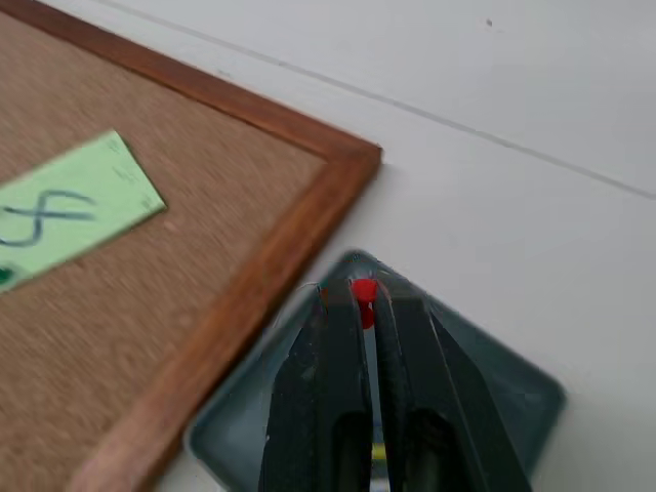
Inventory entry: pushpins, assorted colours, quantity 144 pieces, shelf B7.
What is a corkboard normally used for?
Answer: It is used for pinning up notes and papers.
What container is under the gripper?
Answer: Tray
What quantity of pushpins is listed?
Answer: 144 pieces
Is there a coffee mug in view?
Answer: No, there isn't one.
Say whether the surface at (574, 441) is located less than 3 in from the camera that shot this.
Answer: No.
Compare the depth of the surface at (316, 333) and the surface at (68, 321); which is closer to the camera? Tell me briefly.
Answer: The closer one is the surface at (316, 333).
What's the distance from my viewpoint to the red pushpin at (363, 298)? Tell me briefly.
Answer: Estimated at 3.5 in.
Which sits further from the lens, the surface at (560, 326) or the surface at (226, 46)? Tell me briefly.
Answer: The surface at (226, 46) is the more distant one.
